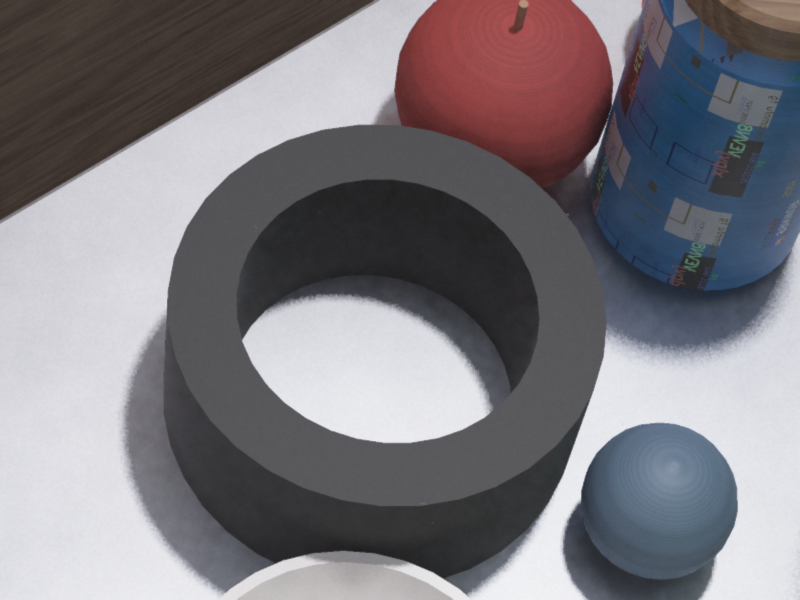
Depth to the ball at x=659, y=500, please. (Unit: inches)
24.3

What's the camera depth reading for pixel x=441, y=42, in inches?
26.3

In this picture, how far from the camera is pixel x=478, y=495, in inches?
23.8

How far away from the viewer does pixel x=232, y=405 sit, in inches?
23.9

